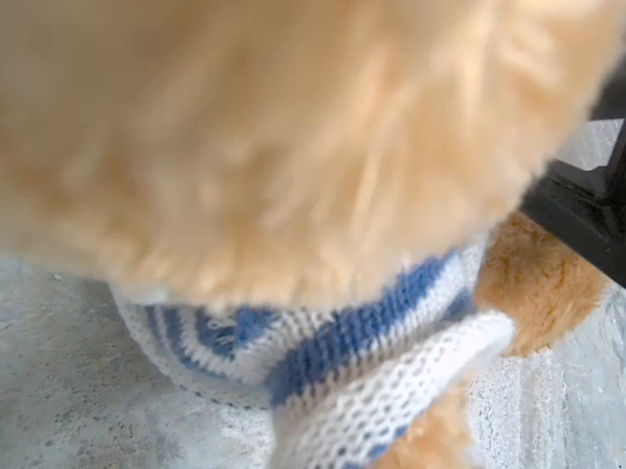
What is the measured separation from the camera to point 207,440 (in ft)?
0.572

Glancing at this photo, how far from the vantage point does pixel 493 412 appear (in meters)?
0.241

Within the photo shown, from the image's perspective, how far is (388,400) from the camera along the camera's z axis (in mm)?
70

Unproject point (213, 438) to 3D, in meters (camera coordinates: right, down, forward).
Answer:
(-0.031, 0.064, 0.175)

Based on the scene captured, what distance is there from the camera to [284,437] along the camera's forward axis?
0.076m

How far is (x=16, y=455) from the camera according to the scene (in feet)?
0.494

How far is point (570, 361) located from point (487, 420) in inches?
3.41

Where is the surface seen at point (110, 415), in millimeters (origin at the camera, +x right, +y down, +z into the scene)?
(-59, 52, 164)

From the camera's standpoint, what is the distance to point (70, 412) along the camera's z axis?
160 mm

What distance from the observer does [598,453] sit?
0.889ft

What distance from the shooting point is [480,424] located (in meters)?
0.234

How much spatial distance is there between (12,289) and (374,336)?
132 mm

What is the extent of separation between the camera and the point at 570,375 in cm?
28.2

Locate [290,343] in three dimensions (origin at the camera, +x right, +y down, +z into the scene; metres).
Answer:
(-0.003, 0.015, 0.077)
